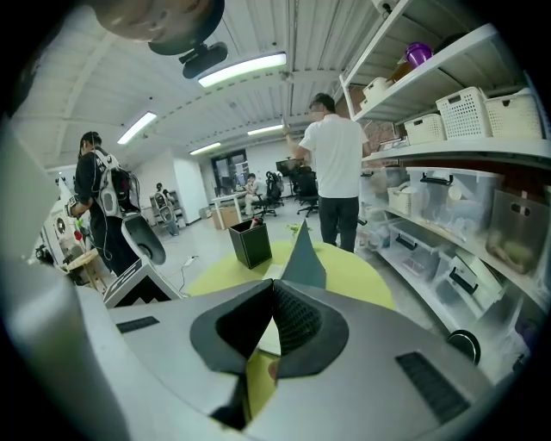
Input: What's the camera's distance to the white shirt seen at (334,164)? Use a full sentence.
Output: The photo places the white shirt seen at (334,164) at a depth of 0.84m.
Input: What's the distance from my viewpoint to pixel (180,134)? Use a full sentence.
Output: In this image, the depth of pixel (180,134) is roughly 2.89m.
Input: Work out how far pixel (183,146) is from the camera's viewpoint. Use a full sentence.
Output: The camera sees pixel (183,146) at a depth of 3.77m.
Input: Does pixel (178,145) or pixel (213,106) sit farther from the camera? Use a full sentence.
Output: Of pixel (178,145) and pixel (213,106), the one with the larger depth is pixel (178,145).
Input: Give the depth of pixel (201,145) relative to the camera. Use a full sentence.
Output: The camera depth at pixel (201,145) is 3.88m.
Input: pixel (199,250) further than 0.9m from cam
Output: yep
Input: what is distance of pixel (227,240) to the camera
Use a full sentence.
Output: From the viewpoint of this photo, pixel (227,240) is 2.30m away.
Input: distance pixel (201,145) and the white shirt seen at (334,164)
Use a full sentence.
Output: Between pixel (201,145) and the white shirt seen at (334,164), the distance is 4.83m.
